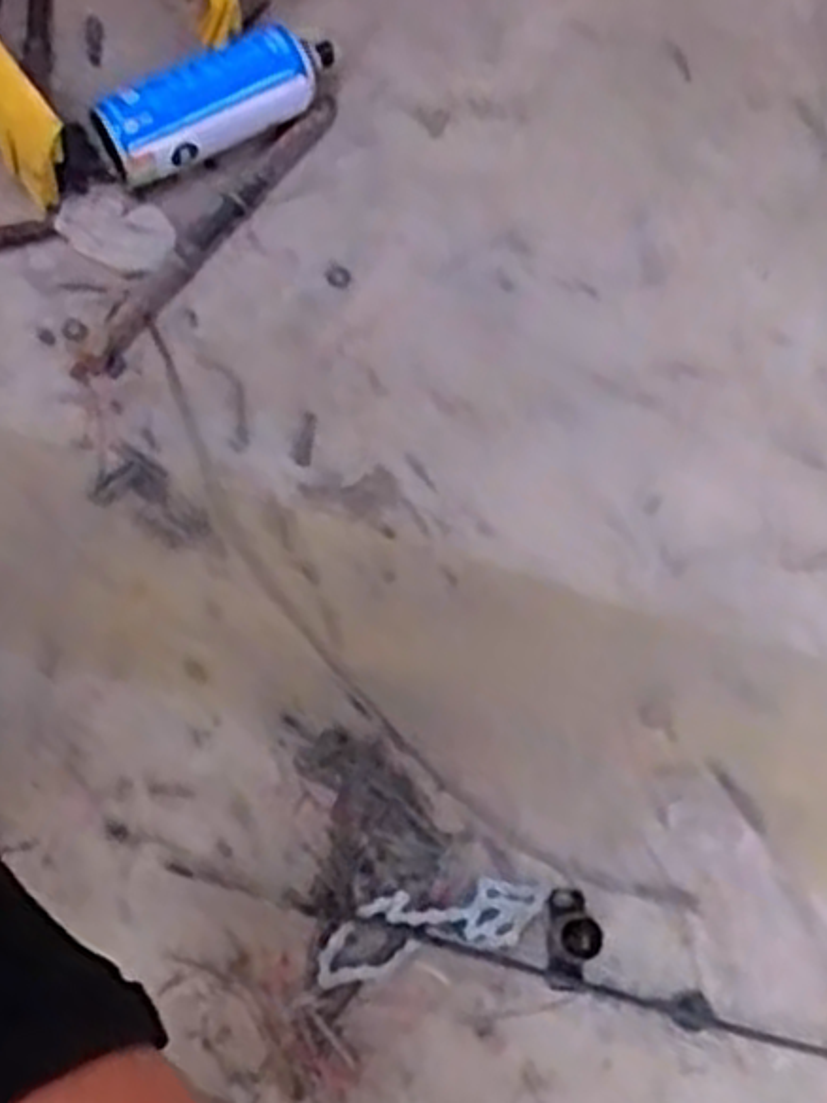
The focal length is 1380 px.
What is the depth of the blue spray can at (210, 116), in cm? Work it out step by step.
Endpoints: (104, 150), (332, 47)
Real span ~ 18.1 cm
Span in pixels = sqrt((332 - 104)**2 + (150 - 47)**2) = 250 px
Depth = focal length * real span / span in pixels = 1380 * 18.1 / 250 = 99.9 cm
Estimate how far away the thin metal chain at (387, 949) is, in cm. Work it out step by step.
Endpoints: (318, 952), (548, 897)
Real span ~ 15.0 cm
Span in pixels = sqrt((548 - 318)**2 + (952 - 897)**2) = 236 px
Depth = focal length * real span / span in pixels = 1380 * 15.0 / 236 = 87.7 cm
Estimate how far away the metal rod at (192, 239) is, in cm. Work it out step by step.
Endpoints: (334, 96), (75, 376)
Real span ~ 27.7 cm
Span in pixels = sqrt((334 - 75)**2 + (376 - 96)**2) = 381 px
Depth = focal length * real span / span in pixels = 1380 * 27.7 / 381 = 100.3 cm
